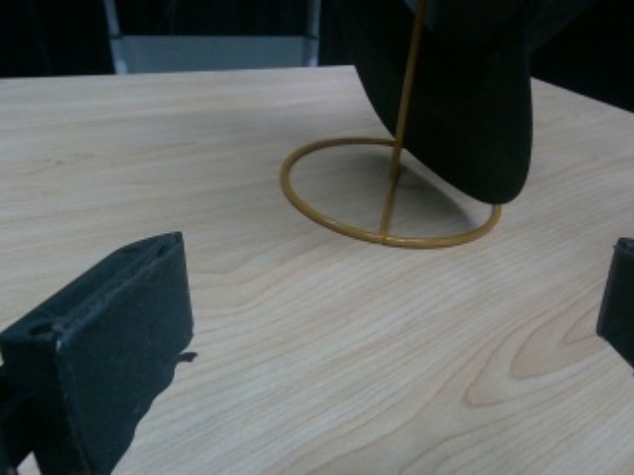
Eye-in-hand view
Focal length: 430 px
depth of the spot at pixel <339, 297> 0.213 meters
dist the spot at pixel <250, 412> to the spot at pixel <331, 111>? 0.342 meters
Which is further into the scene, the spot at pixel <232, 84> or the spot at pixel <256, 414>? the spot at pixel <232, 84>
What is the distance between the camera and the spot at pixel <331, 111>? 0.439 meters
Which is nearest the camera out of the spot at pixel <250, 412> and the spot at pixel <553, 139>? the spot at pixel <250, 412>
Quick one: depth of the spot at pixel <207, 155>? 0.334 meters
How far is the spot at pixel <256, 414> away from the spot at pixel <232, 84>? 0.411 meters
